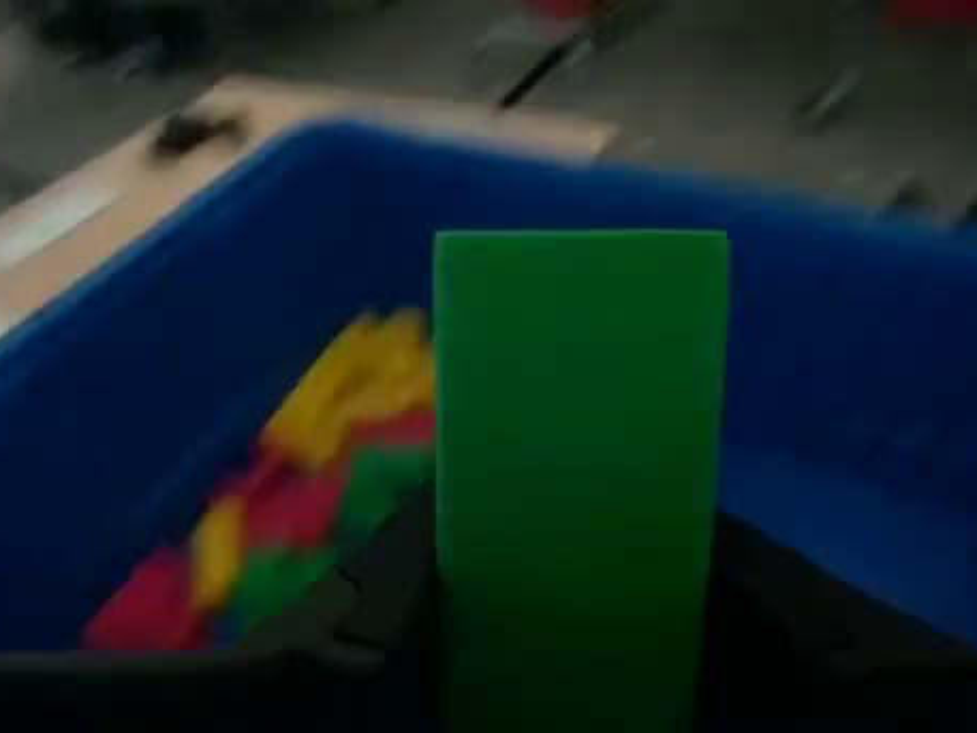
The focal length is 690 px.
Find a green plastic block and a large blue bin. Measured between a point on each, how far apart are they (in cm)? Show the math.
Green plastic block: at (580, 313), depth ~ 7.8 cm
Large blue bin: at (950, 413), depth ~ 43.1 cm
Gap in the image plane ~ 27.9 cm
Depth gap = 43.1 - 7.8 = 35.3 cm
Total distance = sqrt(gap in the image plane**2 + depth gap**2) = sqrt(27.9**2 + 35.3**2) = 45.0 cm
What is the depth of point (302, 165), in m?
0.49
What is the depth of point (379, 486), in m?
0.49
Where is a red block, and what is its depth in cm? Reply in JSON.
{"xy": [148, 620], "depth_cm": 42.9}
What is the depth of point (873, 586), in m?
0.45
